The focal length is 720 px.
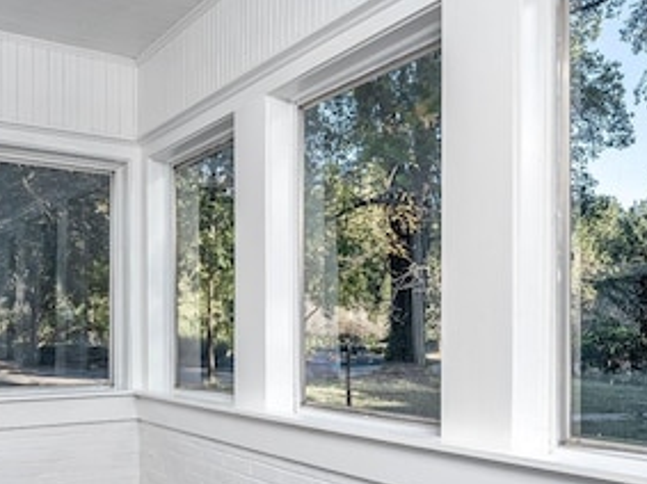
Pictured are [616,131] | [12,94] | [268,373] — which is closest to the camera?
[616,131]

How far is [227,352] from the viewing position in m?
3.73

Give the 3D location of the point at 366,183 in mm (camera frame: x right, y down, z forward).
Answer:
(158, -219, 2985)

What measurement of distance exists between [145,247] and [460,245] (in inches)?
98.2

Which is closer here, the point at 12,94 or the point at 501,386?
the point at 501,386

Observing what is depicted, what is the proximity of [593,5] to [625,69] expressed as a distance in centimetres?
23

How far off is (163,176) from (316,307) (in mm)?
1692

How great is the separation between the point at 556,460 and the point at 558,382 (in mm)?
245

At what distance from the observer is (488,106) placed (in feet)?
7.65

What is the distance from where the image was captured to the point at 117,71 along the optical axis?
173 inches

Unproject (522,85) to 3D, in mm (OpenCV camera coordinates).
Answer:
(556, -436, 2270)

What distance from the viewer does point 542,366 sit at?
7.19 feet

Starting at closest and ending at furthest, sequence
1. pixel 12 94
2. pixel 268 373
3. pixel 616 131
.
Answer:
pixel 616 131 < pixel 268 373 < pixel 12 94

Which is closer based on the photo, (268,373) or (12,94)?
(268,373)

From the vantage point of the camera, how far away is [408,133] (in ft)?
9.19

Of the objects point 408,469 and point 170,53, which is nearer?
point 408,469

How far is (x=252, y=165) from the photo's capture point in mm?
3386

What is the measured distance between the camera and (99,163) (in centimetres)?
436

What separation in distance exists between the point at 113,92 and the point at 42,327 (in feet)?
4.84

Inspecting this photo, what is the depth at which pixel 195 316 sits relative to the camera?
159 inches

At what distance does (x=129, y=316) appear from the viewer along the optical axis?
14.1ft

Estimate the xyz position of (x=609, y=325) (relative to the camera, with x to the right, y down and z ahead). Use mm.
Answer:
(786, 246, 2143)

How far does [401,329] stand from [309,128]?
1064mm
